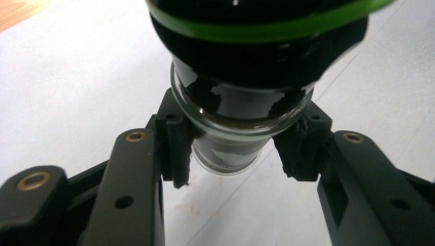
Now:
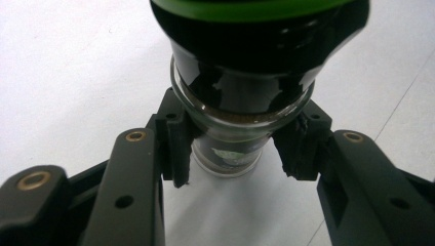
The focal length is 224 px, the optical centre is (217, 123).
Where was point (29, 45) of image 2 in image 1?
[119, 19]
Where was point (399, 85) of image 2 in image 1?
[349, 56]
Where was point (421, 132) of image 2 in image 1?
[357, 82]
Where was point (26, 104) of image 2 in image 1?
[123, 53]
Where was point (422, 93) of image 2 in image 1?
[362, 61]
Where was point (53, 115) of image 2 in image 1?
[140, 60]
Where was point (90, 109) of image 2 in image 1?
[162, 58]
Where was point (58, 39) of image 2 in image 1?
[137, 16]
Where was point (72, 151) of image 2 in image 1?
[154, 80]
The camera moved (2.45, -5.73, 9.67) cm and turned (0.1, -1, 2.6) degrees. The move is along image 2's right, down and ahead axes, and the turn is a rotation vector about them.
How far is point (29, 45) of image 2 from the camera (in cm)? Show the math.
Same point in image 1: (119, 19)
Lens distortion: small
With the camera's turn undone = (119, 19) rotated by (-0.1, 1, -2.6) degrees = (119, 25)
Parallax in x = 119 - 29 = 90 px
Pixels from centre = 119 - 217 = -98 px
Depth = (focal length · move right - pixels from centre · move ahead) / parallax = (224 · 2.45 - (-98) · 9.67) / 90 = (548.8 - (-947.66)) / 90 = 1496.46 / 90 = 16.6 cm
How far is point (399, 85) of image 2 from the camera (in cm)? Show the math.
Same point in image 1: (349, 56)
Lens distortion: small
With the camera's turn undone = (349, 56) rotated by (-0.1, 1, -2.6) degrees = (351, 50)
Parallax in x = 351 - 399 = -48 px
Pixels from centre = 351 - 217 = 134 px
Depth = (focal length · move right - pixels from centre · move ahead) / parallax = (224 · 2.45 - 134 · 9.67) / (-48) = (548.8 - 1295.78) / (-48) = -746.98 / (-48) = 15.6 cm
